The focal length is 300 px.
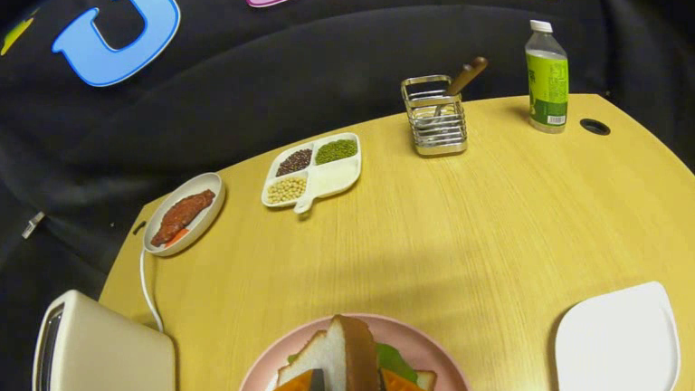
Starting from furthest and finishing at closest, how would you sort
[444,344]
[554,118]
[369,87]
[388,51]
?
[369,87]
[388,51]
[554,118]
[444,344]

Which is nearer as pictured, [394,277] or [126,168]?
[394,277]

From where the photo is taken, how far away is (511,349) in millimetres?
180

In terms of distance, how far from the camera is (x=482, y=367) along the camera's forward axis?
0.579 ft

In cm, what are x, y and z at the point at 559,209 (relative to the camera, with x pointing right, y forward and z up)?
(23.6, 27.4, -0.4)

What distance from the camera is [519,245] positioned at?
259 mm

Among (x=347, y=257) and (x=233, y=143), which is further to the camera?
(x=233, y=143)

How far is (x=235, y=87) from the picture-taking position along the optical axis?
0.540 m

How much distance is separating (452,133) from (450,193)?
0.105 meters

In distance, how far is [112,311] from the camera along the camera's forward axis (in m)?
0.211

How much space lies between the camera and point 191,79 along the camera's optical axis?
513 millimetres

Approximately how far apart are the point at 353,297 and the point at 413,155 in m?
0.264

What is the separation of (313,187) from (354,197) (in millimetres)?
65

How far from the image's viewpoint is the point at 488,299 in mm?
224

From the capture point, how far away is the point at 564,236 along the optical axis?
246 millimetres

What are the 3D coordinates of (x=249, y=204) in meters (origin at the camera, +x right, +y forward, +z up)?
(-0.166, 0.487, -0.012)

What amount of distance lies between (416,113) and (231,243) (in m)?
0.337
